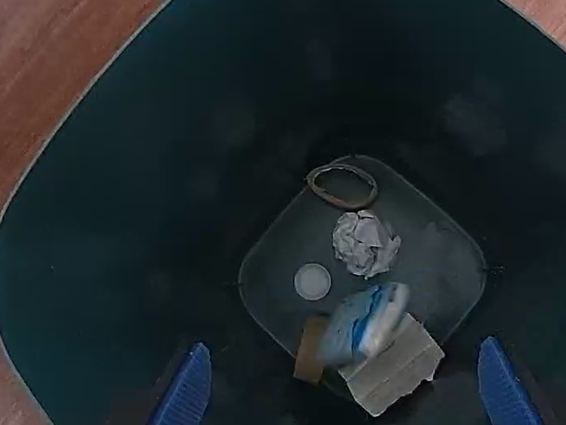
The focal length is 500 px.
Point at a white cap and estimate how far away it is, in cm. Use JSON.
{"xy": [313, 282], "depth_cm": 42.2}
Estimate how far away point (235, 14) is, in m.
0.197
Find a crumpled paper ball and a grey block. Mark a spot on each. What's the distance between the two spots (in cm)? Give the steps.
Crumpled paper ball: pixel (365, 241), depth ~ 39.8 cm
Grey block: pixel (391, 374), depth ~ 35.7 cm
Gap in the image plane ~ 9.9 cm
Depth gap = 39.8 - 35.7 = 4.1 cm
Straight-line distance = sqrt(gap in the image plane**2 + depth gap**2) = sqrt(9.9**2 + 4.1**2) = 10.7 cm
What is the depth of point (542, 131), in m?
0.201
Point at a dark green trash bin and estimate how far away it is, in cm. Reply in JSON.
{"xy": [183, 166], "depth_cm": 26.0}
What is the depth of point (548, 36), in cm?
15.1
